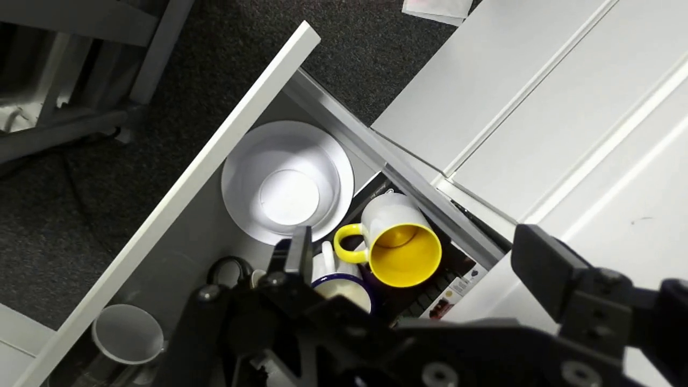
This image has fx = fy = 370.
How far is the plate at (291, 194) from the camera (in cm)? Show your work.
True span ~ 16.6 cm
Opposite edges: (221, 187), (353, 176)
Apparent span = sqrt((353 - 221)**2 + (187 - 176)**2) = 132 px
Depth = focal length * true span / apparent span = 370 * 16.6 / 132 = 46.5 cm
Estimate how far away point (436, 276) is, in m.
0.54
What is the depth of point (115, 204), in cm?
115.6
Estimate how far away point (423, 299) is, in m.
0.53
